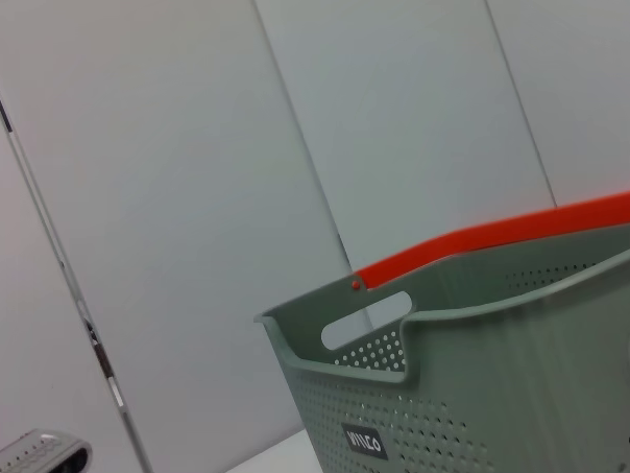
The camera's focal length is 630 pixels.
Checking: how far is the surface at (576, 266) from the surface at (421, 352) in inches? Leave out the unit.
10.9

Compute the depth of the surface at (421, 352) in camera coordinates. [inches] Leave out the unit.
13.3

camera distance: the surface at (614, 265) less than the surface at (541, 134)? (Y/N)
Y

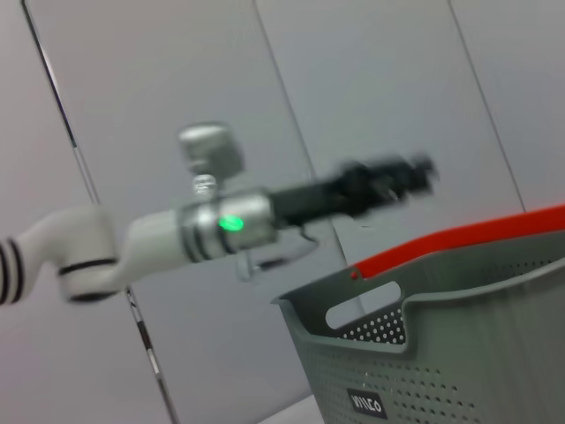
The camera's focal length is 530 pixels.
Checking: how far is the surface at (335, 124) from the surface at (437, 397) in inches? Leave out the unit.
22.0

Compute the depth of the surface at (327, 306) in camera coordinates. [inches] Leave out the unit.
25.3

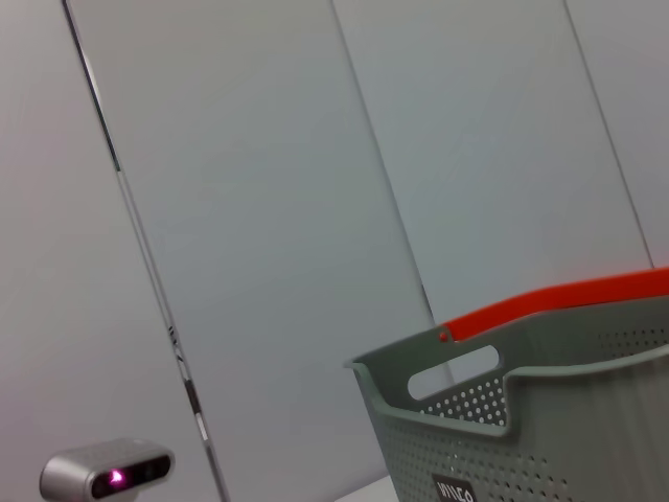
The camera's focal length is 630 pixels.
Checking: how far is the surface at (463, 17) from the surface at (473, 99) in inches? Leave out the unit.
3.7

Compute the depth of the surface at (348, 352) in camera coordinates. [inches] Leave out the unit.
35.1

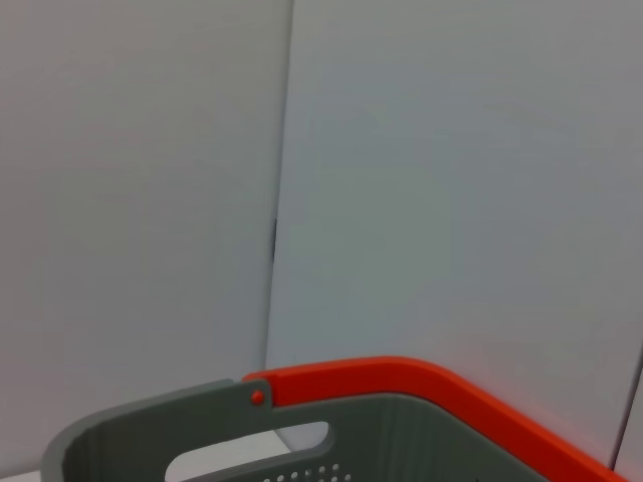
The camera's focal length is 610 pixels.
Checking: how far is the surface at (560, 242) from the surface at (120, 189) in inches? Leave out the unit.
15.0

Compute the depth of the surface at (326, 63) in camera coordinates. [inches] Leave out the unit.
21.6

